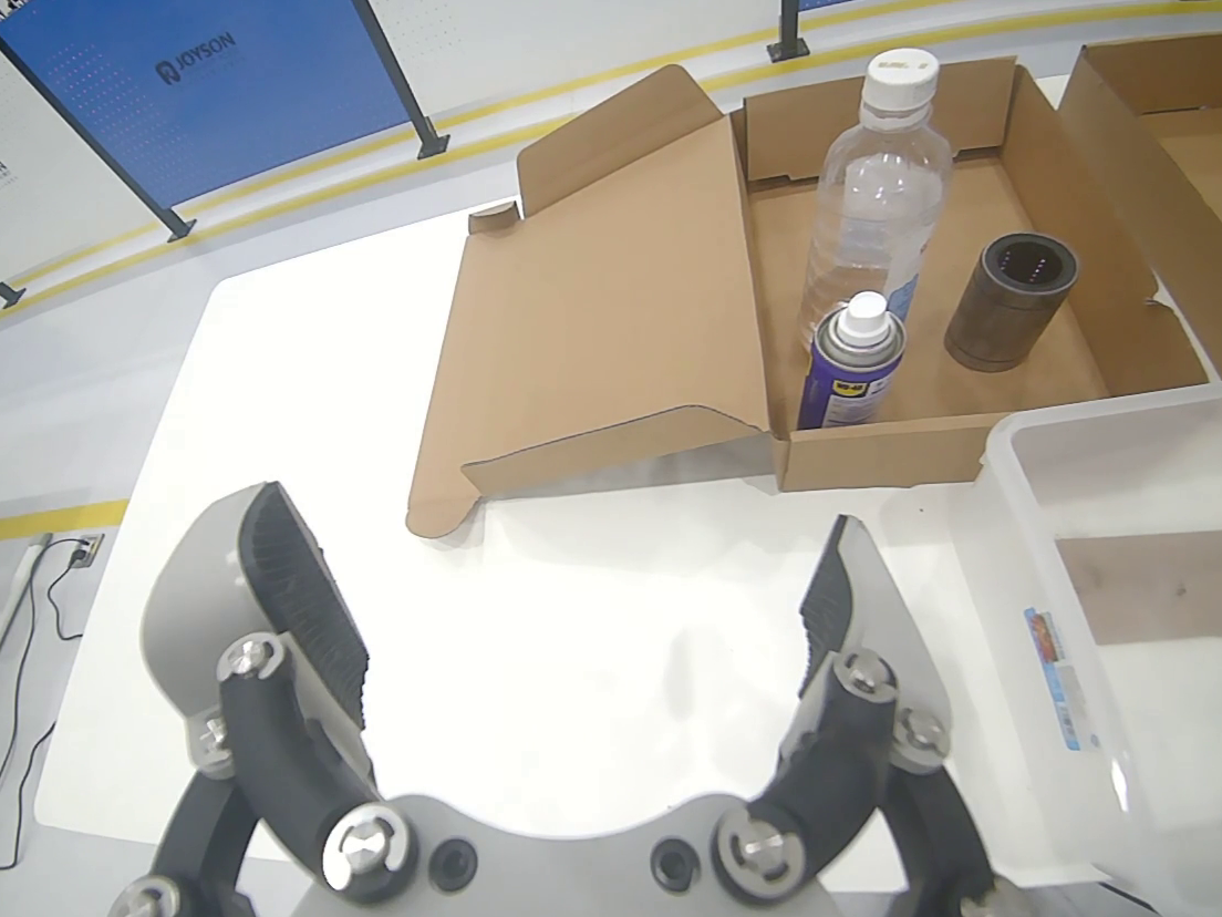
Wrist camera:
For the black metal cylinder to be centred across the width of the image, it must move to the left.
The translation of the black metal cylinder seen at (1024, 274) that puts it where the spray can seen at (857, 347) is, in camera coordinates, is 12.8 cm left, 5.7 cm down and 3.9 cm back.
